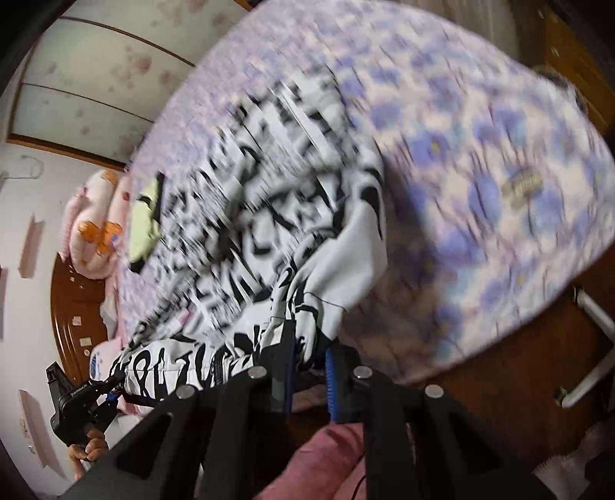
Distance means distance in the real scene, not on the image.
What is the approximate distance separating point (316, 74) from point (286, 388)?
45.6 centimetres

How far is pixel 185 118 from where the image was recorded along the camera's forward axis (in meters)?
0.735

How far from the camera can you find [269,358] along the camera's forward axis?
89 millimetres

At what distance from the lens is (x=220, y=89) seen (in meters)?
0.581

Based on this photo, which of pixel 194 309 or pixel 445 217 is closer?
pixel 445 217

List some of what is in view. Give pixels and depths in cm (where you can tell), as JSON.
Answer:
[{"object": "garment", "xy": [269, 215], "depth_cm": 33.4}, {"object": "wooden headboard", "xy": [73, 319]}]

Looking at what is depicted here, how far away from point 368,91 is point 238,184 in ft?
0.875

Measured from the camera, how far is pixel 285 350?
93 mm

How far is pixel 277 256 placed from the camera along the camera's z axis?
320 mm

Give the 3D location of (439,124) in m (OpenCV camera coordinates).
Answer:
(0.154, -0.165, 0.210)

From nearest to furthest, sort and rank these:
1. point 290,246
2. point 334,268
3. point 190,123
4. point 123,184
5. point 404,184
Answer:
point 334,268 → point 404,184 → point 290,246 → point 190,123 → point 123,184

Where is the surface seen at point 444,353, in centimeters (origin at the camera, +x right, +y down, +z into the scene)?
(14.5, 9.5, 20.8)

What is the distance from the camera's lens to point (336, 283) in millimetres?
120

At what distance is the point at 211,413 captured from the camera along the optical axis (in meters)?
0.063

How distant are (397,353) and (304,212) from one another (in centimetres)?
20.7

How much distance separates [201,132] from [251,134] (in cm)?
31.3

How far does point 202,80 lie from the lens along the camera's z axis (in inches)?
30.71

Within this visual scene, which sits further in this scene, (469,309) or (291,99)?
(291,99)
